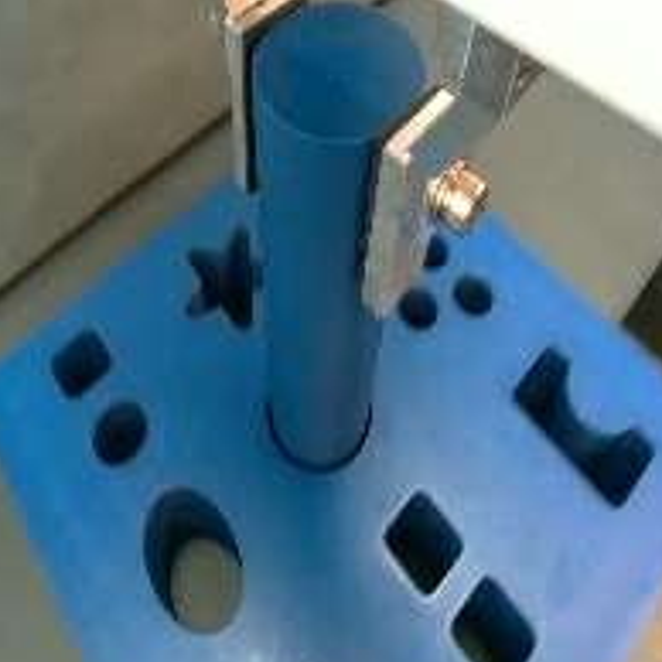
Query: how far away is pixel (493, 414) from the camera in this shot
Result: 8.8 inches
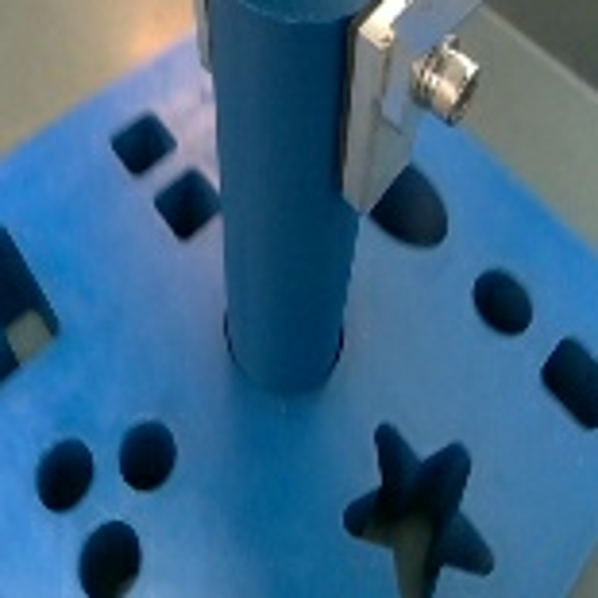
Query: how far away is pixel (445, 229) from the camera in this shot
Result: 9.7 inches
